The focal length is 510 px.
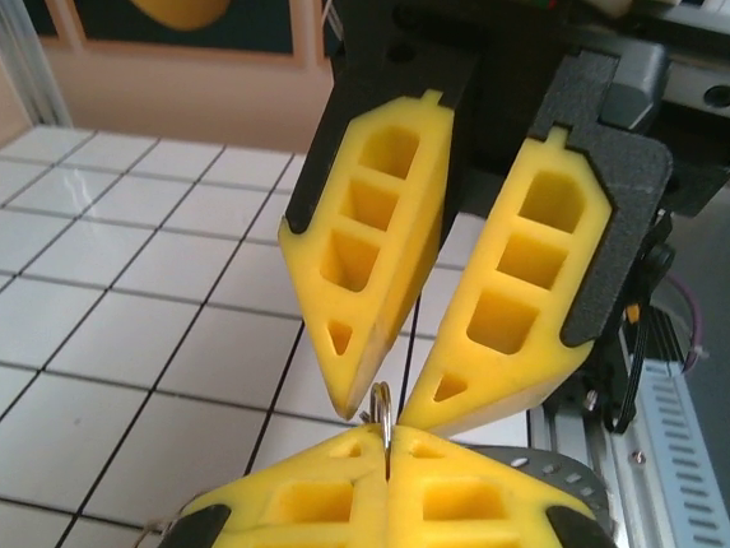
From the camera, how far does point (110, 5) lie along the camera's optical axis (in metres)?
0.680

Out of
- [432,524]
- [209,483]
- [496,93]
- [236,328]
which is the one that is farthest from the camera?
[236,328]

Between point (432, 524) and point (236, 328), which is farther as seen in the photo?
point (236, 328)

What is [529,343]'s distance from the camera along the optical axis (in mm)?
90

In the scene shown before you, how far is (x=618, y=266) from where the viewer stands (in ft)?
0.289

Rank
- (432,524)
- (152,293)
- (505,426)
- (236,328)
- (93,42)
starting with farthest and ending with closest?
(93,42)
(152,293)
(236,328)
(505,426)
(432,524)

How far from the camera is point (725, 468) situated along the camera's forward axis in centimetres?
36.1

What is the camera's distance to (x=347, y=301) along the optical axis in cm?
9.8

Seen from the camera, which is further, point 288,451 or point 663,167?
point 288,451

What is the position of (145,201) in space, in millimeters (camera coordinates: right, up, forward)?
(-262, 86, 606)

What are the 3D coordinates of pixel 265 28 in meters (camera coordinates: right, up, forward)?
(-0.131, 0.324, 0.661)

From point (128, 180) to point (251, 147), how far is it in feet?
0.649

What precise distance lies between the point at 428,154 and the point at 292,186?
55.1cm

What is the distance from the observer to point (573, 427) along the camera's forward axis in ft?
1.266

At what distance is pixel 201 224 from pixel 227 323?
16.1 centimetres

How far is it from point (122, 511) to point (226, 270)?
242 mm

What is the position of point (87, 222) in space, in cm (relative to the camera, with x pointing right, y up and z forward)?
(-31.6, 5.9, 57.6)

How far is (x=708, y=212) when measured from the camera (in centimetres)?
60.2

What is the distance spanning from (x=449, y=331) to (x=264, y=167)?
0.612 m

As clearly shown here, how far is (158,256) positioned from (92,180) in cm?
19.6

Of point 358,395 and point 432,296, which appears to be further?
point 432,296

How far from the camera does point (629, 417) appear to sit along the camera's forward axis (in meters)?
0.381

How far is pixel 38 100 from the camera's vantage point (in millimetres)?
774
